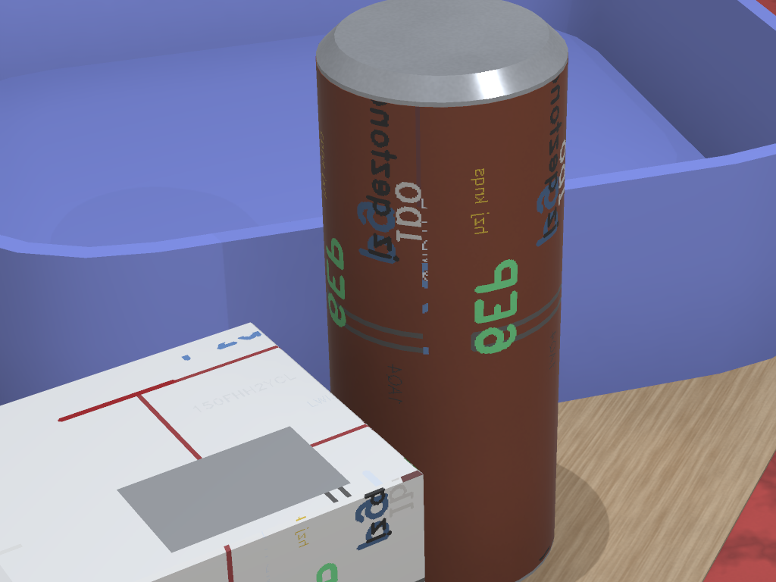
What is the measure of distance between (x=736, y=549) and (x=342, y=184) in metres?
0.142

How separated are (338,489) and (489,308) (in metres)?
0.062

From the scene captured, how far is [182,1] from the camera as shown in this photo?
70.8 centimetres

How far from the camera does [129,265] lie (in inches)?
17.74

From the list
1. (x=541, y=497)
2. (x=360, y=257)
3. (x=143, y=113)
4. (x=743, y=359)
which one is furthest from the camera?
(x=143, y=113)

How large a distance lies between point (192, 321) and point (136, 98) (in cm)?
23.8

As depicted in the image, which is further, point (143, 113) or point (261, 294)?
point (143, 113)

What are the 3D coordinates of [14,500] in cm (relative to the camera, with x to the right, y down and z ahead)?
(-7.1, 4.0, 34.9)

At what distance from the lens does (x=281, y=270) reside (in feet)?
1.515

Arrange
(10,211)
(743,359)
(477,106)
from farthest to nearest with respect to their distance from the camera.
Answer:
(10,211), (743,359), (477,106)

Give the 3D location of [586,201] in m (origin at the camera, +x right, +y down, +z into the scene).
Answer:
(0.051, -0.023, 0.477)

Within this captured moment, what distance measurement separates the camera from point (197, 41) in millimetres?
718

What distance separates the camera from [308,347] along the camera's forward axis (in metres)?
0.475

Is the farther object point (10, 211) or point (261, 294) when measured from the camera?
point (10, 211)

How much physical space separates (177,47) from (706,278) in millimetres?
289

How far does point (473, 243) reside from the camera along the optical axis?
382 millimetres

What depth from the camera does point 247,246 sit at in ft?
1.496

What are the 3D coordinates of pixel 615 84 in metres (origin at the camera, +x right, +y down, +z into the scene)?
(0.084, -0.076, 0.683)

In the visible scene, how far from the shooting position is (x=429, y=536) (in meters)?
0.420

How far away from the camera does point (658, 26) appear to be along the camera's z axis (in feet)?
2.133

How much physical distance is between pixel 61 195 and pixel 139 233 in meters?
0.040
